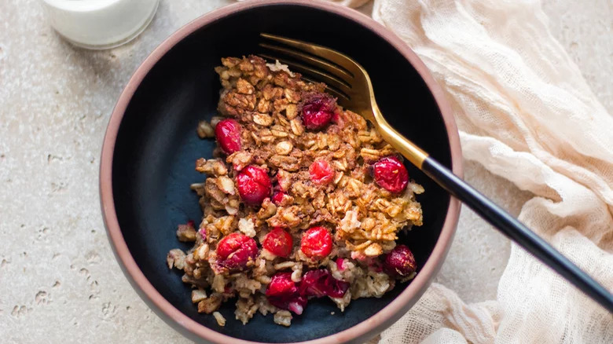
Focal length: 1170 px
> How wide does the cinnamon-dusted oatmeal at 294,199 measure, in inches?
about 3.9in
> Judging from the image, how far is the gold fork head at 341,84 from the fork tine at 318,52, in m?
about 0.016m
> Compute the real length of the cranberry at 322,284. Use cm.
about 1.9cm
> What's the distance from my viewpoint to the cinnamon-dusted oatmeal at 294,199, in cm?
about 46.7cm
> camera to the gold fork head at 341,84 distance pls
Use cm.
about 48.6cm
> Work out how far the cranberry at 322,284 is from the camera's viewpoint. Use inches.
about 18.6in
